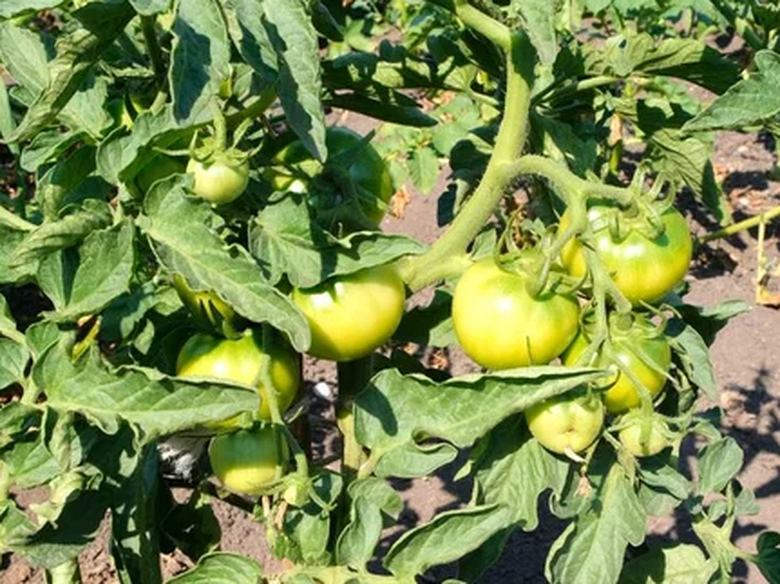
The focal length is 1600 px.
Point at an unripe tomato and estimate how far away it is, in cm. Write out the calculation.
Pixel: (634, 250)
Endpoints: (561, 228), (688, 263)
Size in pixels = √((688 - 561)² + (263 - 228)²) = 132 px
Physical size ≈ 6.3 cm
Distance from the camera = focal length · physical size / size in pixels = 1600 · 6.3 / 132 = 76.4 cm
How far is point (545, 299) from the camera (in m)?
0.753
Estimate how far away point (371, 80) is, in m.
0.847
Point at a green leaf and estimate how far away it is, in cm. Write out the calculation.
Pixel: (451, 405)
Endpoints: (355, 423), (601, 373)
Size in pixels = √((601 - 355)² + (423 - 373)²) = 251 px
Physical size ≈ 11.8 cm
Distance from the camera = focal length · physical size / size in pixels = 1600 · 11.8 / 251 = 75.2 cm
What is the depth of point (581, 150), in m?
0.848
